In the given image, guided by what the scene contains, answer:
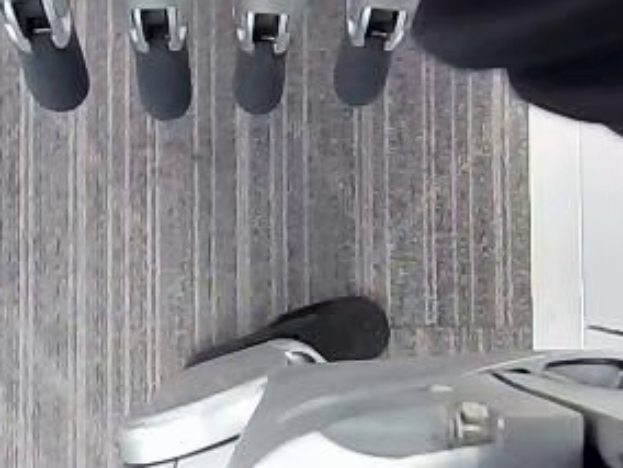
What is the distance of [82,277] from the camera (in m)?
0.581

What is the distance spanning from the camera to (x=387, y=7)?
17.1cm

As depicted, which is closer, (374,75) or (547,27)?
(547,27)

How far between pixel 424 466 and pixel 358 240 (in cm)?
46.7

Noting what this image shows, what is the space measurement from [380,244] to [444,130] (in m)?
0.118

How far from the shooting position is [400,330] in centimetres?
60.3

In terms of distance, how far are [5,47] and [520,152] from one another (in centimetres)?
46.9

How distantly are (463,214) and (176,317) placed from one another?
27.1cm

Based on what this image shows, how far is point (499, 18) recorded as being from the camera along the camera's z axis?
81 mm

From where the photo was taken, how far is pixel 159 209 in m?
0.580

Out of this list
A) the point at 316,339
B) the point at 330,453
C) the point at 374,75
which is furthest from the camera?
the point at 316,339

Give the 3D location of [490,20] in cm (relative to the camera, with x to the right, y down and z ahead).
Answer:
(2.3, -2.7, 8.2)

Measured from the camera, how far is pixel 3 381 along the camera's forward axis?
587mm

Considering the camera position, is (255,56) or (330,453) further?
(255,56)

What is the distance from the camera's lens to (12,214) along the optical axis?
574 mm

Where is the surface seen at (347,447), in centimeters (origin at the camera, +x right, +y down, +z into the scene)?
(0.7, 4.2, 14.0)

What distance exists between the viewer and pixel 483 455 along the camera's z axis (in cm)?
12.5

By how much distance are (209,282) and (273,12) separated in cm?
44.9

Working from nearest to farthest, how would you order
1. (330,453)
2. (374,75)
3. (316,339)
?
(330,453) → (374,75) → (316,339)

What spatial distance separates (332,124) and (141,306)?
231mm

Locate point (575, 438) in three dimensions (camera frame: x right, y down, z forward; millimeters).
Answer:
(46, 35, 122)

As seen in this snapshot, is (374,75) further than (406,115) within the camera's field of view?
No

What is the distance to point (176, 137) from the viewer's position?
22.73 inches
